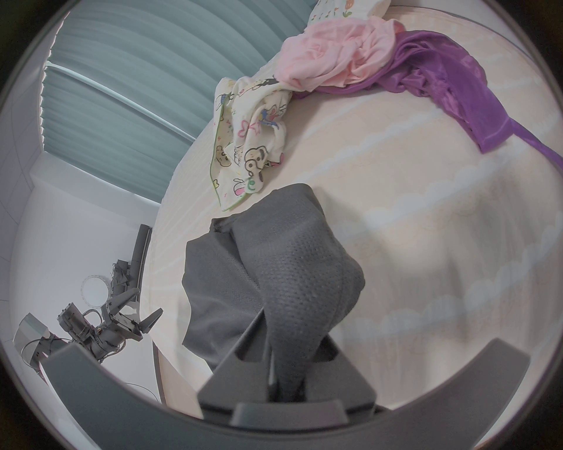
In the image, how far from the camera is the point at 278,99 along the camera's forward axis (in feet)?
0.543

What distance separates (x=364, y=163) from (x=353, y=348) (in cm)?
15.7

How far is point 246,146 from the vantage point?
0.536 feet

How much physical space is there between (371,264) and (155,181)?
2.666m

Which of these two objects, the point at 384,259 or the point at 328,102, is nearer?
the point at 384,259

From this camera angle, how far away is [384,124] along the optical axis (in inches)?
4.79

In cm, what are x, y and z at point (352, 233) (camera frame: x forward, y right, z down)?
(11.7, 5.8, 0.6)

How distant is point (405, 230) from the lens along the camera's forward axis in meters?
0.091

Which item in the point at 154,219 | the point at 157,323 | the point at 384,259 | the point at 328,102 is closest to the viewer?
the point at 384,259

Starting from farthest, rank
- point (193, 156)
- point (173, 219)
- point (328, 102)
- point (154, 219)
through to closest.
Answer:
1. point (154, 219)
2. point (193, 156)
3. point (173, 219)
4. point (328, 102)

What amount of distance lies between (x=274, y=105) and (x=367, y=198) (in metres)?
0.162

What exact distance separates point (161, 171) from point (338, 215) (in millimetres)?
2406

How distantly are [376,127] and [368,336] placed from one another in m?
0.191

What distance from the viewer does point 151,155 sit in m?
1.418

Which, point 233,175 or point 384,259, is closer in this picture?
point 384,259

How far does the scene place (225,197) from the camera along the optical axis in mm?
245

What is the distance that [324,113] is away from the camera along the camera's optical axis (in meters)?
0.184

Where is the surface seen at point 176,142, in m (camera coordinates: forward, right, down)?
(1.381, -1.186, -0.946)

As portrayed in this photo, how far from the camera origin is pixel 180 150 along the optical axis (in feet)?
4.884

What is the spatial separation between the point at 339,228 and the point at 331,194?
0.118 ft

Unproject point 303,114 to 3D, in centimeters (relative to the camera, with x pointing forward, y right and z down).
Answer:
(21.4, 3.7, -18.1)

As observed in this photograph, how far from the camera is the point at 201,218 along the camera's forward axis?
0.330 metres

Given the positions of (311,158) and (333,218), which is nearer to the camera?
(333,218)
